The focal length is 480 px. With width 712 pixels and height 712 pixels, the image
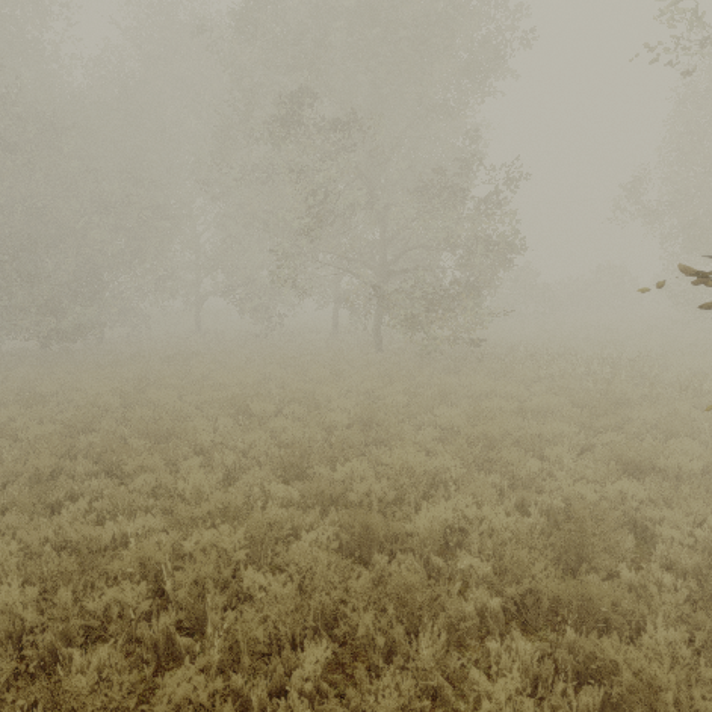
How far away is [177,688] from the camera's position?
3.16 metres

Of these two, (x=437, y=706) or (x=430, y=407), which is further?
(x=430, y=407)

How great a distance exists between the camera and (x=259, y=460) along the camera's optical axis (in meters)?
8.74

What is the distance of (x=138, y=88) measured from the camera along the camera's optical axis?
22.6 meters

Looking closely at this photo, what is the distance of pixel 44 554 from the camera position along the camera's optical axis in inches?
199

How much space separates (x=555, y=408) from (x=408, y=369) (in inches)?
224

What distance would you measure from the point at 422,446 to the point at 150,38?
27.1m

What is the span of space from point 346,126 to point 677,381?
34.0ft

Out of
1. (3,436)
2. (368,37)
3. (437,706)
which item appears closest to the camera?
(437,706)

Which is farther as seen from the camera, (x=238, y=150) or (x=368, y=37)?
(x=238, y=150)

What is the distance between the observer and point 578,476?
727 centimetres

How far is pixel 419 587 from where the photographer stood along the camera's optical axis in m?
4.12

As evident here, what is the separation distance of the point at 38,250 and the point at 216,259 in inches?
336

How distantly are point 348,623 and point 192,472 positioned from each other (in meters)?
3.37

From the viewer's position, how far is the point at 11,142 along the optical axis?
51.2ft

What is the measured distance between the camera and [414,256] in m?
22.3

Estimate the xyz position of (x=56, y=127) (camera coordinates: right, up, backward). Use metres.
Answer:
(-11.93, 9.07, -18.19)

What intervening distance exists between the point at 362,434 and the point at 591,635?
19.5 ft

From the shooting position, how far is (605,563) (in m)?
4.95

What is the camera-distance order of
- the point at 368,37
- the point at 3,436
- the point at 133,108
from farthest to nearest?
1. the point at 133,108
2. the point at 368,37
3. the point at 3,436

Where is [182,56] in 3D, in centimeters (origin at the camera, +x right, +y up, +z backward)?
(-828, 1414, -2222)

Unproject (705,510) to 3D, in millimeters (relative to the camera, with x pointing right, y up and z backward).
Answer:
(3964, -1772, -5964)

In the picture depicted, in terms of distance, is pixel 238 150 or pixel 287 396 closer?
pixel 287 396
